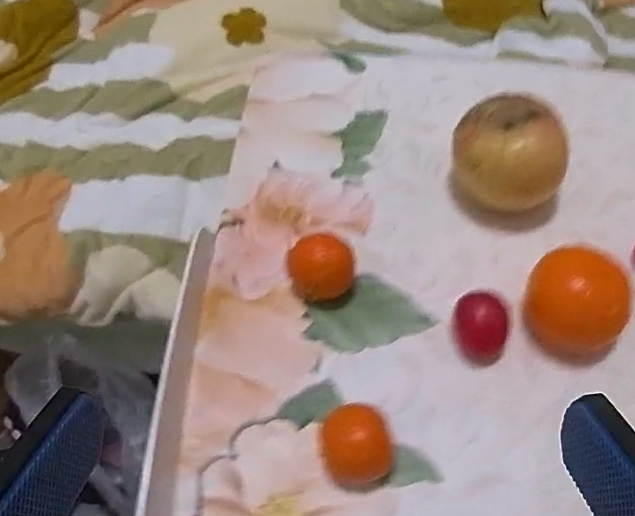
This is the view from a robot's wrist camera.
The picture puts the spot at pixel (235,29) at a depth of 721 millimeters.
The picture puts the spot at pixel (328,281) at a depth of 283 millimeters.
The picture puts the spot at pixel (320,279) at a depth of 282 millimeters.
